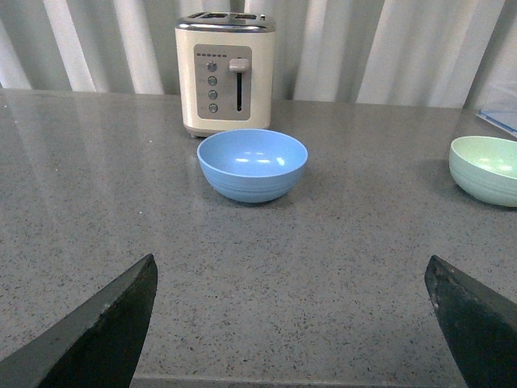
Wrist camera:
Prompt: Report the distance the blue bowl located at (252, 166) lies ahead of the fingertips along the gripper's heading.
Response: 33.5 centimeters

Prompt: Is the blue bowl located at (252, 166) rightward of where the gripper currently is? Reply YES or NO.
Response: NO

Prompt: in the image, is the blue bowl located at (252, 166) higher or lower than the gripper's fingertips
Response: higher

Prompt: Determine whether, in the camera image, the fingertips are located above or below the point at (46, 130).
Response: below

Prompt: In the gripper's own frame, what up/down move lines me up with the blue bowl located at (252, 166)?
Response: down 11.6 centimeters

